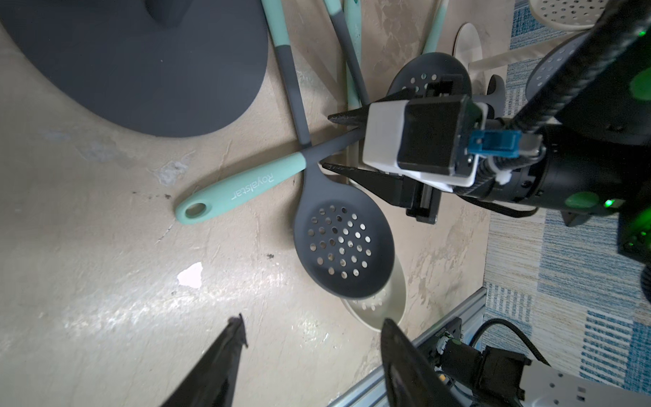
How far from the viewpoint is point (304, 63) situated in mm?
205

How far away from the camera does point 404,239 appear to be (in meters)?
0.363

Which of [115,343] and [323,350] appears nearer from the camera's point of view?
[115,343]

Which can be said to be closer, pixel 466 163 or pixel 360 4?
pixel 466 163

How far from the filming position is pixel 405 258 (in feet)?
1.215

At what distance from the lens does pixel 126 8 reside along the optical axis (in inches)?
4.71

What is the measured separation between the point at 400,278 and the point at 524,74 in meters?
0.700

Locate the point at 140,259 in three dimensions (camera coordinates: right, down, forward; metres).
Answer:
(-0.114, 0.032, 0.144)

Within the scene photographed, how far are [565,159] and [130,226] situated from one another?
0.279m

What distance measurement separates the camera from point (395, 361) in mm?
85

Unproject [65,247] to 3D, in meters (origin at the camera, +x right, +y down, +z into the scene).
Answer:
(-0.137, 0.022, 0.121)

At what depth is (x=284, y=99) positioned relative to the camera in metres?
0.196

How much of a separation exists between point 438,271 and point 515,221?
353 mm

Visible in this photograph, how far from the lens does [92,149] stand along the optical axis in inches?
4.80

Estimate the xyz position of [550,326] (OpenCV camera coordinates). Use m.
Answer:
(0.537, 0.274, 0.619)

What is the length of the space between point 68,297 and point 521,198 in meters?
0.294

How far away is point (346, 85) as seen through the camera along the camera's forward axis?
0.797 ft

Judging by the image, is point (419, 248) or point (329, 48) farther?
point (419, 248)

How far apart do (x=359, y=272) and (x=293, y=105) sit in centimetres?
14.8

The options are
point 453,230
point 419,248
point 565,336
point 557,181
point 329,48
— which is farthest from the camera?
point 565,336

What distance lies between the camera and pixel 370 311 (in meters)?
0.247

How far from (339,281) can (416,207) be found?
88 mm

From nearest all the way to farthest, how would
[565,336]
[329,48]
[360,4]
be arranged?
[329,48] < [360,4] < [565,336]
